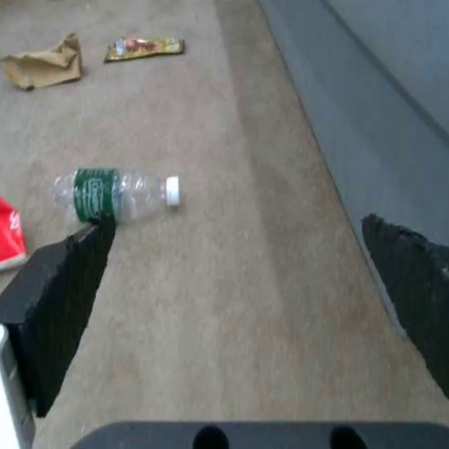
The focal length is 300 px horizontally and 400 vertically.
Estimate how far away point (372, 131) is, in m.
0.334
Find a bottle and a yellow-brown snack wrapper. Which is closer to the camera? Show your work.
Bottle: at (90, 194), depth ~ 42.5 cm
Yellow-brown snack wrapper: at (126, 47), depth ~ 79.4 cm
Comparison: 42.5 < 79.4
Closer to the camera: bottle
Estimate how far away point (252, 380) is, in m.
0.326
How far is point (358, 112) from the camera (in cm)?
36.2
